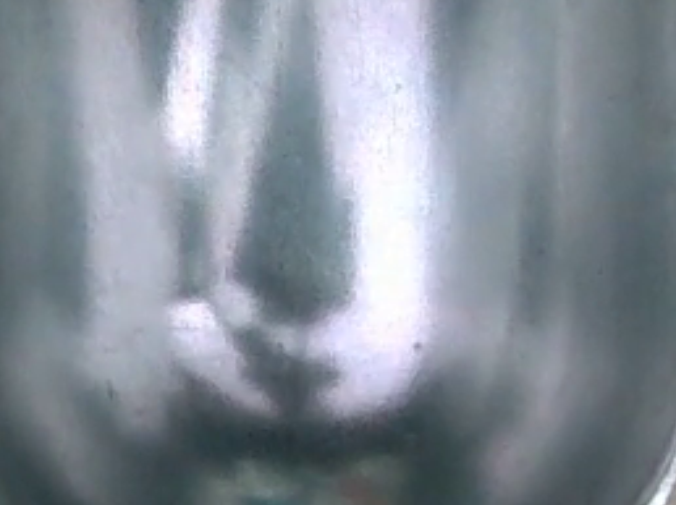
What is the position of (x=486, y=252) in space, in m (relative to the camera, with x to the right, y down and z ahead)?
(0.013, 0.000, 0.088)

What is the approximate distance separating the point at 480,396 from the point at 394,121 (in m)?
0.025

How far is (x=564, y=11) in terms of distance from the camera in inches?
3.45

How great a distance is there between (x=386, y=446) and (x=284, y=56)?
0.114 feet

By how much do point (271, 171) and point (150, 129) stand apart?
0.011m

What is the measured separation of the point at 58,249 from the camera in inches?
3.29

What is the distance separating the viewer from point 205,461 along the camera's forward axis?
0.084m

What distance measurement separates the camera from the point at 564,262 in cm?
8.5

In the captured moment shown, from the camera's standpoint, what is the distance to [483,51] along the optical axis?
0.294 ft

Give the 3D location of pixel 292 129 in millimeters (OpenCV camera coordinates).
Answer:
(-4, -11, 90)

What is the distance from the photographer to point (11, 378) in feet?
0.258

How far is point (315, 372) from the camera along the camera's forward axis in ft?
0.288

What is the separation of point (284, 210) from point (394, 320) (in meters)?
0.013

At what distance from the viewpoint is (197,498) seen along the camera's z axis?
8.2cm

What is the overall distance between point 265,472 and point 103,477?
0.013 m

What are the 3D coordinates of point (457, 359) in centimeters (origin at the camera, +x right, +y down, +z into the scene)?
(1.0, 0.9, 8.7)

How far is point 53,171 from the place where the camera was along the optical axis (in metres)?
0.084
